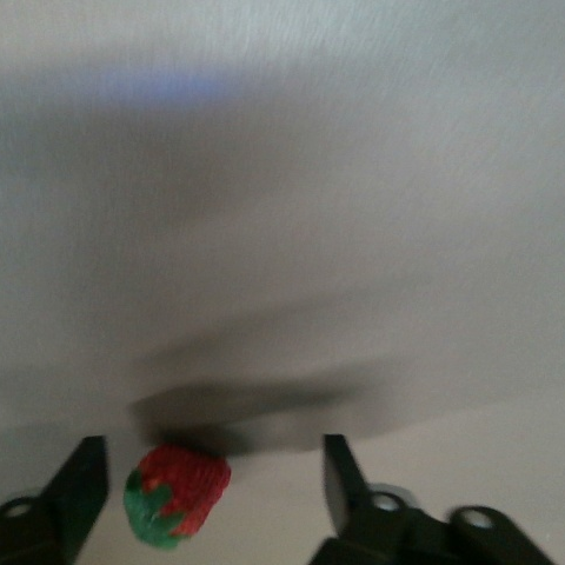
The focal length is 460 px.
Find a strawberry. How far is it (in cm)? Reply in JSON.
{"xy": [175, 485], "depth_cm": 15.2}
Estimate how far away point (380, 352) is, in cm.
15.2
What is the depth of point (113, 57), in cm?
11.1
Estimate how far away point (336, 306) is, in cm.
14.4
